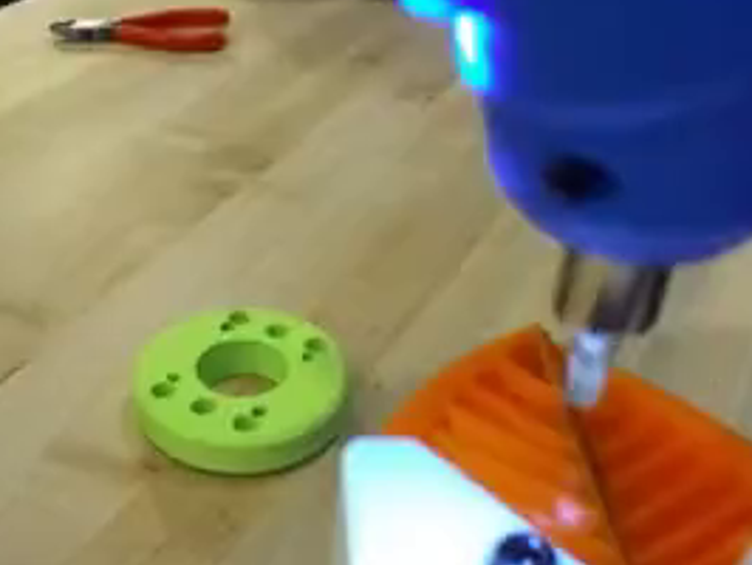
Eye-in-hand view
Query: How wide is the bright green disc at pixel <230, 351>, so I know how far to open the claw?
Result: 85 millimeters.
